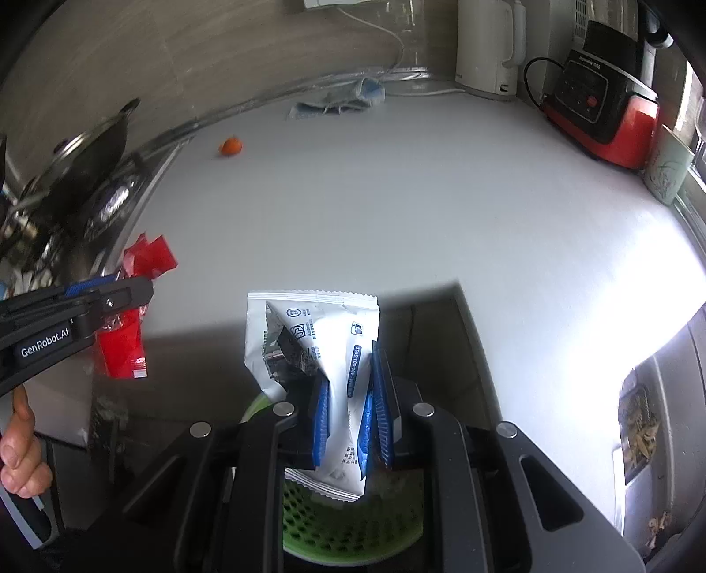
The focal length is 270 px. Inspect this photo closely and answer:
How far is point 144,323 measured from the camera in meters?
0.22

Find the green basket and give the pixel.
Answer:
[353,529]

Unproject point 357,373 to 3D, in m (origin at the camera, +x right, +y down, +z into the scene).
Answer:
(0.002, 0.035, 0.109)

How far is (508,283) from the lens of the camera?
0.19 m

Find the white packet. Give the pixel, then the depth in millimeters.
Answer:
[327,335], 113 millimeters

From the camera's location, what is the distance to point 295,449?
0.07 meters

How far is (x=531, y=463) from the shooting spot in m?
0.05

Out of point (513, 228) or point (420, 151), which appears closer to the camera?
point (513, 228)

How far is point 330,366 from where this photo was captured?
4.20 inches

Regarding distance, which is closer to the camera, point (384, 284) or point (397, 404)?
point (397, 404)

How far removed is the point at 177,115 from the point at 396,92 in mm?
550

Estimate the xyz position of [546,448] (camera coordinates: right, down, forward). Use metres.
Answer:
(0.129, 0.105, 0.123)

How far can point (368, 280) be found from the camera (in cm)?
21.1

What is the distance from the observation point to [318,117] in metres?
0.41

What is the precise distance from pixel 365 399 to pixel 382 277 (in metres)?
0.12

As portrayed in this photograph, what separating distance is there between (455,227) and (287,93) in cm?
56.0

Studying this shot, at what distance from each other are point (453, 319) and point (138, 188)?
0.59 metres

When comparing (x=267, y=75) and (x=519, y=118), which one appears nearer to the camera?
(x=519, y=118)

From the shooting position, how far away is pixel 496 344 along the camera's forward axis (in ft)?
0.55
